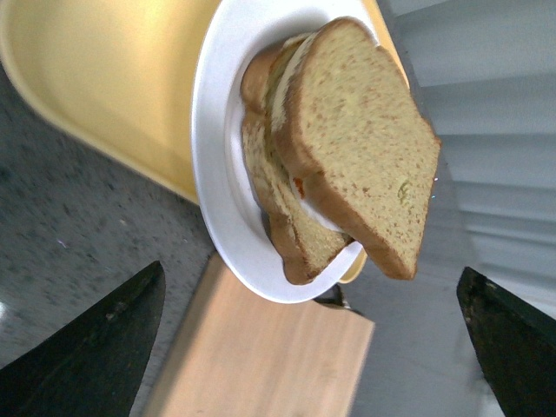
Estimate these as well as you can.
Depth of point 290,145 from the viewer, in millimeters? 155 millimeters
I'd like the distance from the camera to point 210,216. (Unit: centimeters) 14.5 centimeters
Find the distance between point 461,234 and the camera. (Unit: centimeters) 76.2 centimeters
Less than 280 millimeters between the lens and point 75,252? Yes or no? Yes
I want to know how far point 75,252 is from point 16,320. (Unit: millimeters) 31 millimeters
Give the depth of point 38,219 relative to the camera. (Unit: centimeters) 13.2 centimeters
